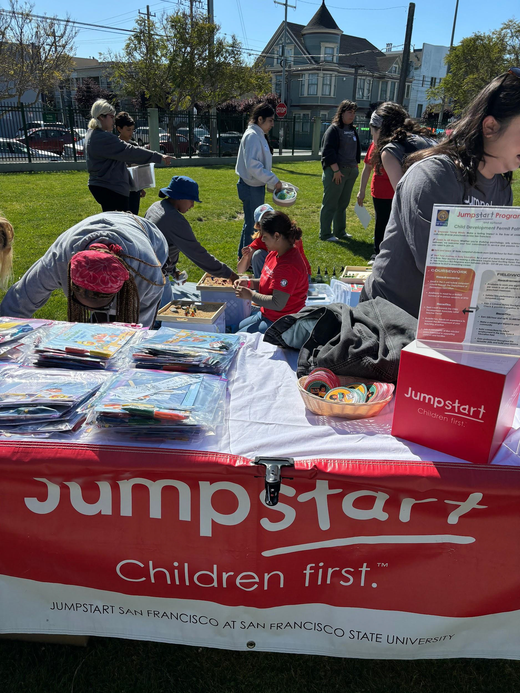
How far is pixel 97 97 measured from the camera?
29266 mm

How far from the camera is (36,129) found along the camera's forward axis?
1614 centimetres

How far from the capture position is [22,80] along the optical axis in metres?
22.3

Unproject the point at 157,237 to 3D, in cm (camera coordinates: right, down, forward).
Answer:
(-65, -69, 310)

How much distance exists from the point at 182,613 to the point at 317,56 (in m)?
45.8

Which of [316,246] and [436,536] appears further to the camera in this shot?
[316,246]

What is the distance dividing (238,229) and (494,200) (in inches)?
240

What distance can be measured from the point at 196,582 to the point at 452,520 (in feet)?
2.52

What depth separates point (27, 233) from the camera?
6945mm

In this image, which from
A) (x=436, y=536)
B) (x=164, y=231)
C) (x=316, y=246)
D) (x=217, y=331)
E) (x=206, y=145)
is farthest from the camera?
(x=206, y=145)

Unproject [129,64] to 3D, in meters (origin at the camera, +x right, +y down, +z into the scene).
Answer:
(-6.00, -12.99, 22.47)

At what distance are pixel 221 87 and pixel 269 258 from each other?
21.3m

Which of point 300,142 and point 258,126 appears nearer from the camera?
point 258,126

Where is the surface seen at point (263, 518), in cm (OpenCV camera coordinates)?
(1, 49, 138)

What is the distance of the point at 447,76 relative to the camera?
94.0ft

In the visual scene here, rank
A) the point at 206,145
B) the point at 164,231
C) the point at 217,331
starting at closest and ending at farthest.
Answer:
the point at 217,331, the point at 164,231, the point at 206,145

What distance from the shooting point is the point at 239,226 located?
25.6ft

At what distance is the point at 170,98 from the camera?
22938mm

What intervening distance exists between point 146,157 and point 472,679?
16.6ft

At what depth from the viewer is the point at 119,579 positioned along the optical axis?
1485mm

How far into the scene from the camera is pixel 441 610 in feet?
4.68

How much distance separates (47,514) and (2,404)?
349 mm
